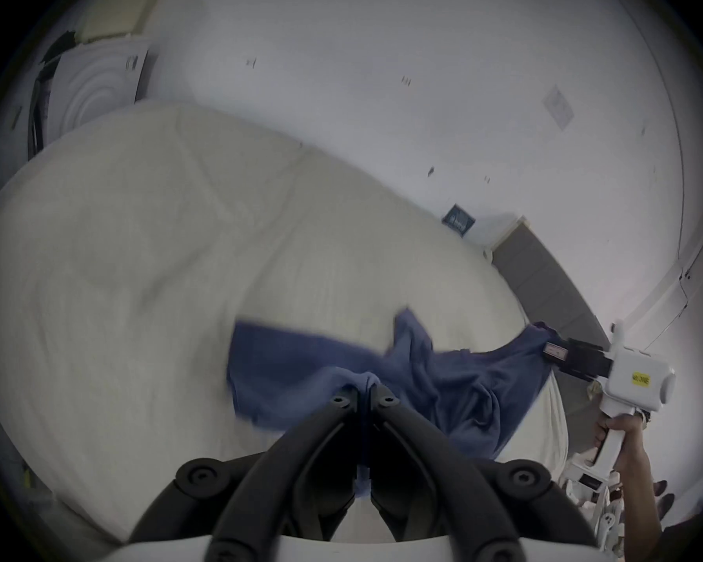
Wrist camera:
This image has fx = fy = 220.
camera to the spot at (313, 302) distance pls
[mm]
343
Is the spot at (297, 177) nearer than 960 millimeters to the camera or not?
yes
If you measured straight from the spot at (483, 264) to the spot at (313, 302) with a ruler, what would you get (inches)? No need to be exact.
37
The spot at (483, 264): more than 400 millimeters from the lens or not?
yes
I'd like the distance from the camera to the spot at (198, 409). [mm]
173
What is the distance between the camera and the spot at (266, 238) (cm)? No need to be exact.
37
